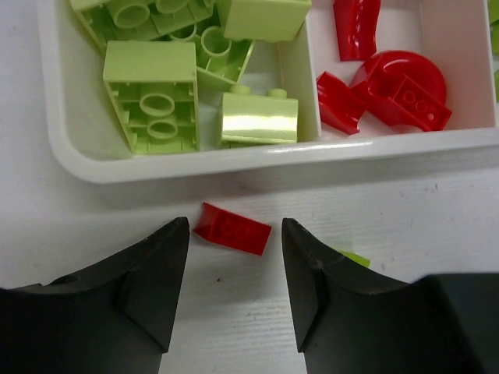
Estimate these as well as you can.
Q1. A list of the two items meant to run from left to right was accidentally written right to left. Which item heads that mistaken list, the lime green lego at (x=150, y=75) or the lime-green brick at (x=270, y=21)?
A1. the lime-green brick

Q2. If you sort the lime green lego at (x=150, y=75) and the lime-green brick at (x=270, y=21) by x ascending, which is at index 0, the lime-green brick at (x=270, y=21) or the lime green lego at (x=150, y=75)?
A2. the lime green lego

Q3. From which side should air be blown at the white tray at (x=89, y=147) to move it away from the photo's middle, left or right?
A3. right

